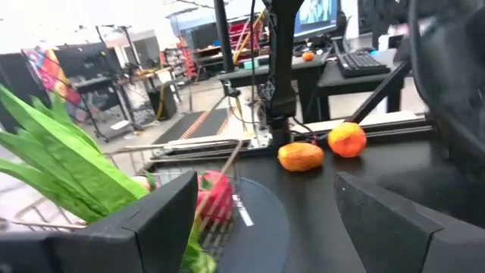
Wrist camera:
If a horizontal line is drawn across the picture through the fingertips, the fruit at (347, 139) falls above it.
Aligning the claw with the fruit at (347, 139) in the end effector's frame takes 20 cm to the right and 12 cm down.
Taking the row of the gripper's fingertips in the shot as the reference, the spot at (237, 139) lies above it.
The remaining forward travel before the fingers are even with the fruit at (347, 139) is 38 cm.
